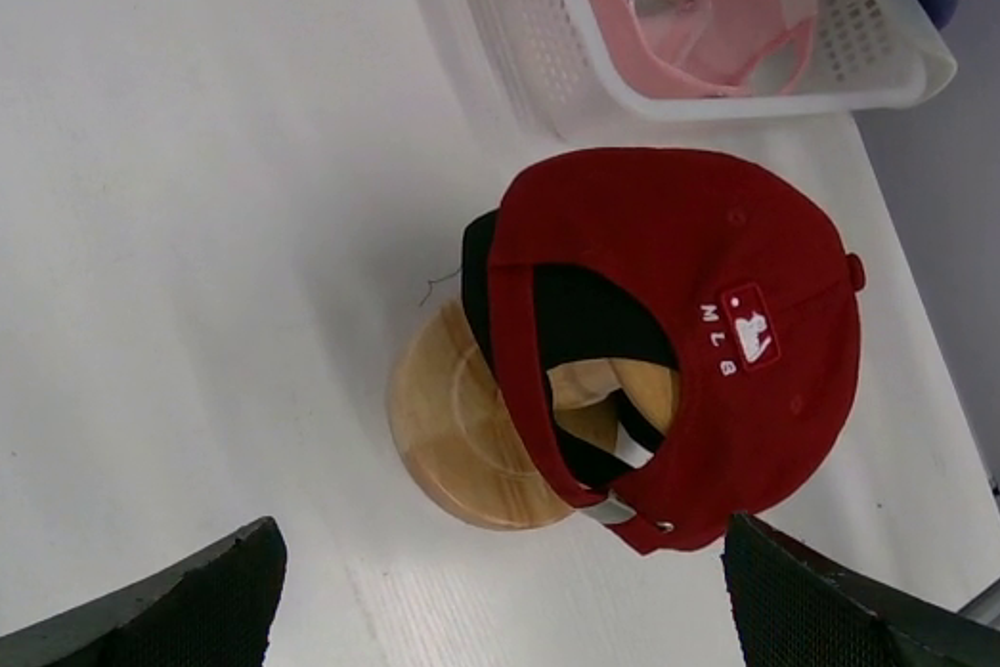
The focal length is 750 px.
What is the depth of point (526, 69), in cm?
54.0
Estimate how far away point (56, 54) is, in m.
0.40
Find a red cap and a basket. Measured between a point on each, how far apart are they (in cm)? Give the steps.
Red cap: at (695, 323), depth: about 26.6 cm
Basket: at (847, 65), depth: about 63.4 cm
Gap in the image plane: about 35.9 cm
Depth gap = 63.4 - 26.6 = 36.8 cm
Straight-line distance = sqrt(gap in the image plane^2 + depth gap^2) = sqrt(35.9^2 + 36.8^2) = 51.4 cm
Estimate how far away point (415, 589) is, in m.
0.44
